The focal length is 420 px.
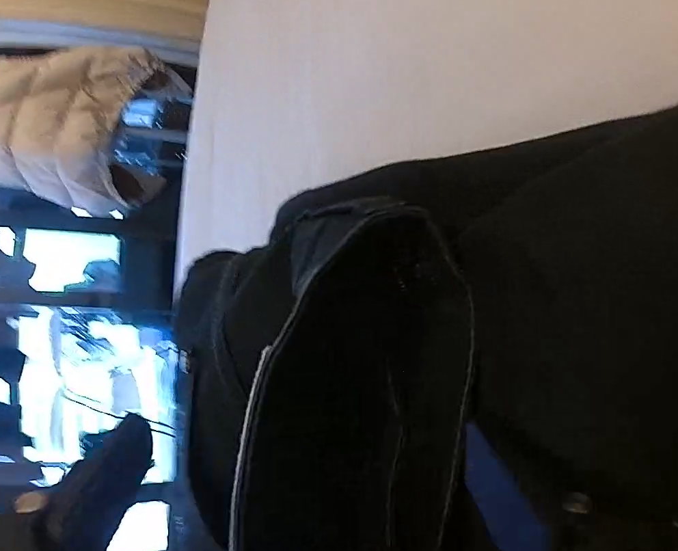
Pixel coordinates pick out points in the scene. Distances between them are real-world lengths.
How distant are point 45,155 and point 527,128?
1.211 meters

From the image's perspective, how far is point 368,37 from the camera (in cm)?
20.6

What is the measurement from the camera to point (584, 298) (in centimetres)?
9.1

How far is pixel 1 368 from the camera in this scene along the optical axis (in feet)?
6.516

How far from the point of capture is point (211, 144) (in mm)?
428

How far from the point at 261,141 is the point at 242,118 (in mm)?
62

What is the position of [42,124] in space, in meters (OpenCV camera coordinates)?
(-0.808, -0.435, 0.895)

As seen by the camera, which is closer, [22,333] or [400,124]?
[400,124]

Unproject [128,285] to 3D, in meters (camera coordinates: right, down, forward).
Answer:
(-0.759, 0.030, 1.388)

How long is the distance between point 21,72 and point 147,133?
0.470 meters

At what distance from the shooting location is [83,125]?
0.935m

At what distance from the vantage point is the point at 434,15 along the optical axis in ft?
0.539

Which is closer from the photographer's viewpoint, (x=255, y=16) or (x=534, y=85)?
(x=534, y=85)

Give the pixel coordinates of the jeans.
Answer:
[355,440]

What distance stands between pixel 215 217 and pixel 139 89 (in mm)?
930

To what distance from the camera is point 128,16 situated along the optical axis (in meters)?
1.252

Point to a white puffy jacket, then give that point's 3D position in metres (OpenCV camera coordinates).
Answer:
(61, 132), at (-0.748, -0.406, 0.919)

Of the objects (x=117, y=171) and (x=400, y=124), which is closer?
(x=400, y=124)

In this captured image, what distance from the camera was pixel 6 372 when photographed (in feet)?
6.588
